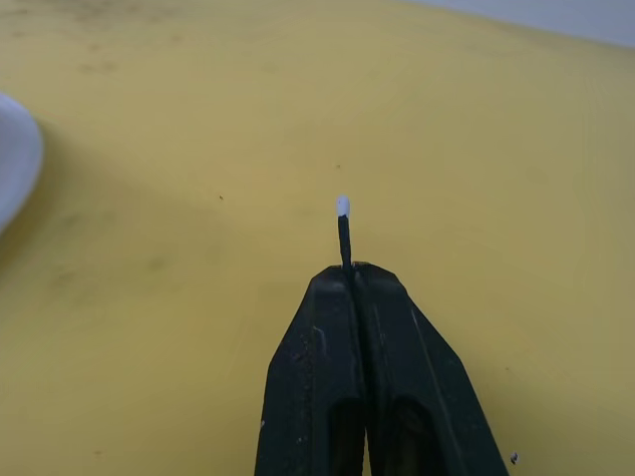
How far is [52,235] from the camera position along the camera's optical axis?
132 mm

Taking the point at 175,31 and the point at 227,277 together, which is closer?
the point at 227,277

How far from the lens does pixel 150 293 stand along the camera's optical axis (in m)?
0.121

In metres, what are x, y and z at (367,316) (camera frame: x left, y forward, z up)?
(-0.009, 0.073, -0.015)

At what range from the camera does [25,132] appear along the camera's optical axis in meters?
0.142

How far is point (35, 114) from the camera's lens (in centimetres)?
17.0

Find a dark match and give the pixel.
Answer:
(344,234)

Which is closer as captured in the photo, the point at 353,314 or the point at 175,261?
the point at 353,314

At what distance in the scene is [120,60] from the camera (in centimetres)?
20.6

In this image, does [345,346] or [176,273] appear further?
[176,273]

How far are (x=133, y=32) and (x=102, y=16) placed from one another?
3.0 centimetres

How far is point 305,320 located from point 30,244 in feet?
0.363

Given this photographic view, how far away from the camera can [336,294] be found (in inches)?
3.07

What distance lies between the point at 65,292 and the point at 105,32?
178mm

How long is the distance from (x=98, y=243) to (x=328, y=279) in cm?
9.0

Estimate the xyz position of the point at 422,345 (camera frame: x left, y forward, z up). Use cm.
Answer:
(-1.8, 6.7, -1.8)

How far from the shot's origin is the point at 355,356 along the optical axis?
0.213 ft

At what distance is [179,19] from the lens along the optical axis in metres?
0.239
